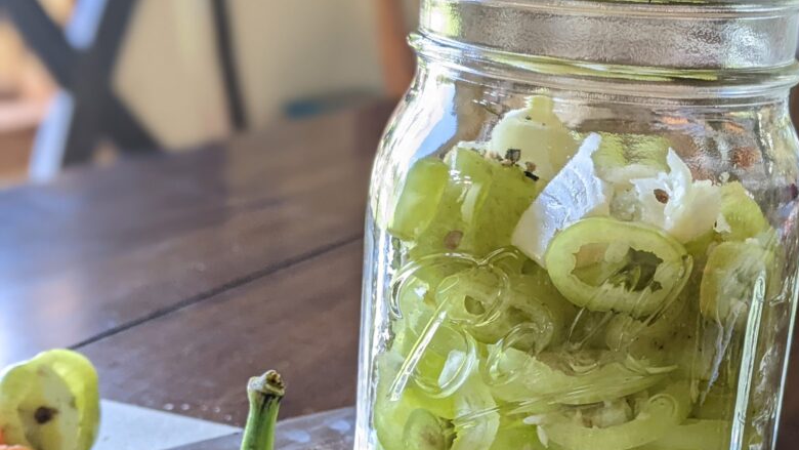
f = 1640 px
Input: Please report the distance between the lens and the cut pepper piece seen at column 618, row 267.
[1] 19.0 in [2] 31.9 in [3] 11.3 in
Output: 3
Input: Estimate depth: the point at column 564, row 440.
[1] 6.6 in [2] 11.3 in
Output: 2
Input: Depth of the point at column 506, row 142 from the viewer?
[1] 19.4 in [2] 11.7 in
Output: 2
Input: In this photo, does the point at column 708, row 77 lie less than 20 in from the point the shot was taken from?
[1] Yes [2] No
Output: 1
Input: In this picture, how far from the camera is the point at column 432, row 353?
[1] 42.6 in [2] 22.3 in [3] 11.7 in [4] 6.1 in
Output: 3
